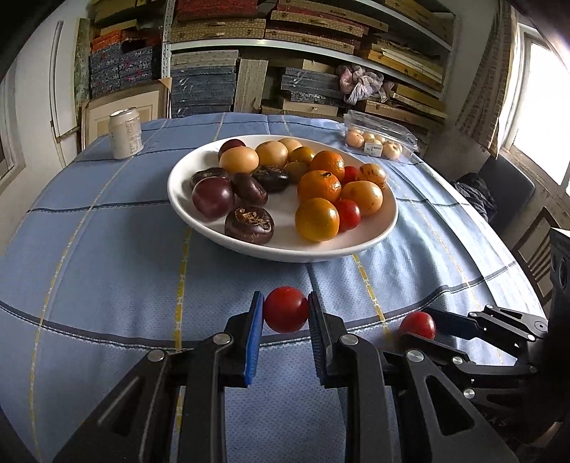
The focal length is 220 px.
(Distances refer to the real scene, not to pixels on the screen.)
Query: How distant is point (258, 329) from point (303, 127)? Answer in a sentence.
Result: Measured in 3D, the distance from point (303, 127) to point (258, 329) is 0.509 m.
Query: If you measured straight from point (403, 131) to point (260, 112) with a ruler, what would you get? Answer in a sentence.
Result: The real-world distance between point (403, 131) and point (260, 112) is approximately 1.008 m.
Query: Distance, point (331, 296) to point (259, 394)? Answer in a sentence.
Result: A straight line from point (331, 296) to point (259, 394) would be 0.093 m long.
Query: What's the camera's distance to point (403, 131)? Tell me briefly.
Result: Point (403, 131) is at a depth of 0.416 m.
